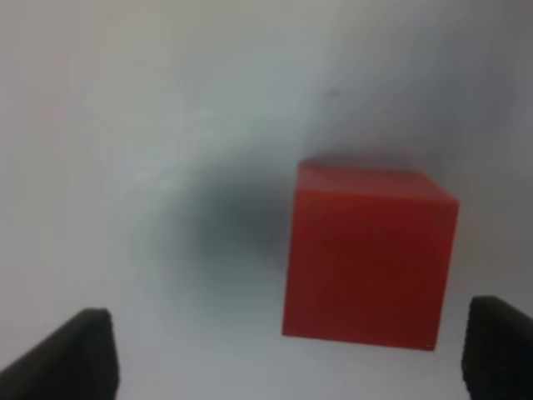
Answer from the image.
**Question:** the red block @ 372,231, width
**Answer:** Looks like 4.0 cm.

